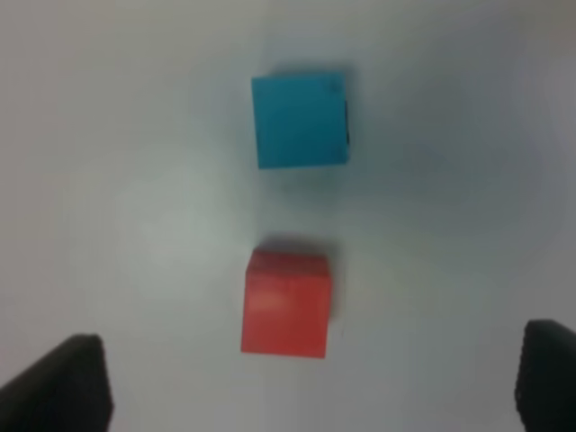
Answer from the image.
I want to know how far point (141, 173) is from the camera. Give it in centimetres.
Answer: Roughly 28 cm.
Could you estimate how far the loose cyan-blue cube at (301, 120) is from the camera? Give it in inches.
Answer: Roughly 9 in.
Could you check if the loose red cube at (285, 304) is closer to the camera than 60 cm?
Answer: Yep.
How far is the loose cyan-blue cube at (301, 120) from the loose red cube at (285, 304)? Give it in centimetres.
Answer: Roughly 8 cm.
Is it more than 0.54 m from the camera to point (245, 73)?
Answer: Nope.
